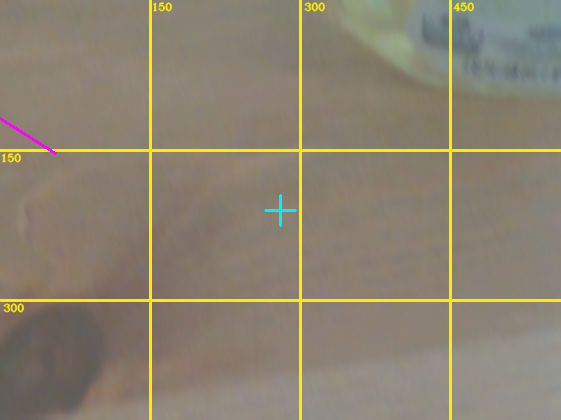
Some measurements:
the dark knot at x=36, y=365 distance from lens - 24.0 cm
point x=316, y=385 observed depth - 23.5 cm
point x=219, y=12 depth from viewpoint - 24.9 cm
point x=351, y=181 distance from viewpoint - 24.1 cm
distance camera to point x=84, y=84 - 24.8 cm
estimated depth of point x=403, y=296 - 23.7 cm
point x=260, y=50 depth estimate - 24.7 cm
